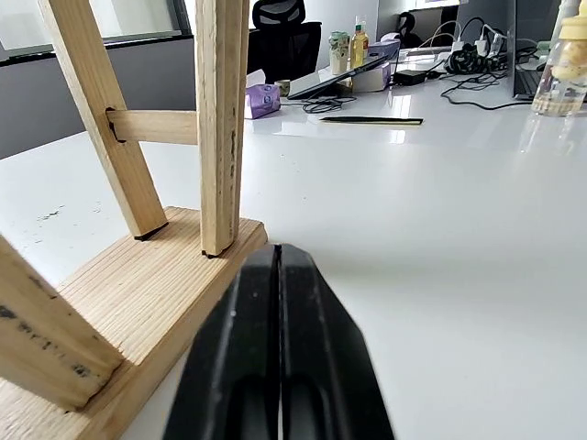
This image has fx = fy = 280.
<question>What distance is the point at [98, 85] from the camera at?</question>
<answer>Around 0.207m</answer>
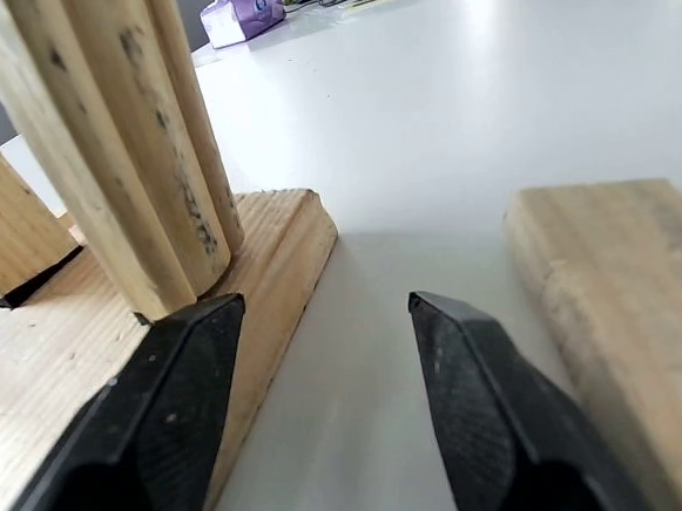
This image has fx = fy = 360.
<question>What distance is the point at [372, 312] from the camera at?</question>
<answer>Around 0.112m</answer>
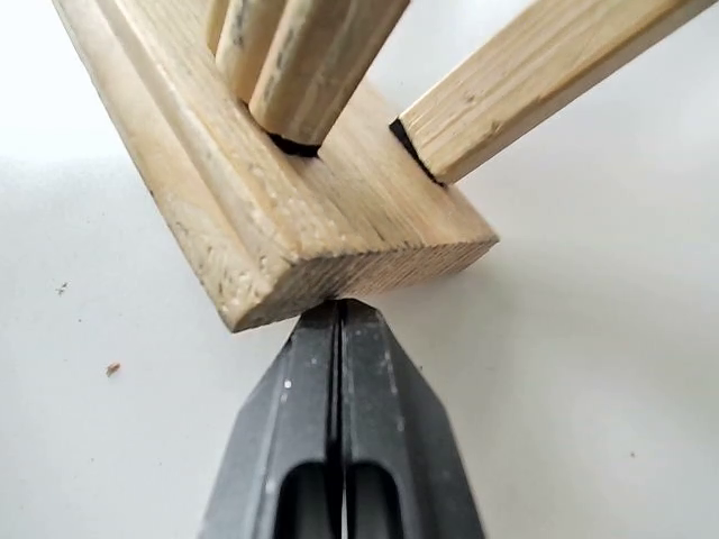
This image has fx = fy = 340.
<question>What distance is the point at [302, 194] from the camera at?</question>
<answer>Around 0.075m</answer>
